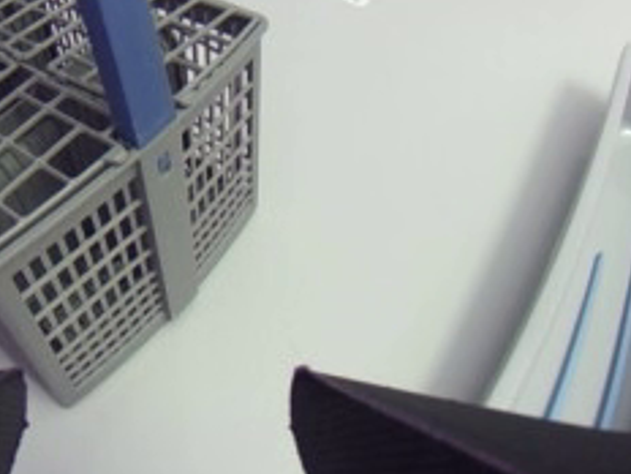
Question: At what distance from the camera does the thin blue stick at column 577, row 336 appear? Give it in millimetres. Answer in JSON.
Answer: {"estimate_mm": 292}

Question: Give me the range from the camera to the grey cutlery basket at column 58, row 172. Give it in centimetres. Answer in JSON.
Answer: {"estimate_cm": 17.8}

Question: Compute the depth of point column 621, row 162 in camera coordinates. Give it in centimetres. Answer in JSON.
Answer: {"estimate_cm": 37.0}

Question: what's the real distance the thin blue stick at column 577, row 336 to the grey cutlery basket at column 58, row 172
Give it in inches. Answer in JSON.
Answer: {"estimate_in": 9.9}

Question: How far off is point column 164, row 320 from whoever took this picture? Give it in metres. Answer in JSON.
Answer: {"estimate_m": 0.276}

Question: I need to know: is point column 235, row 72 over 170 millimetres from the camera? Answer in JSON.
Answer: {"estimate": true}

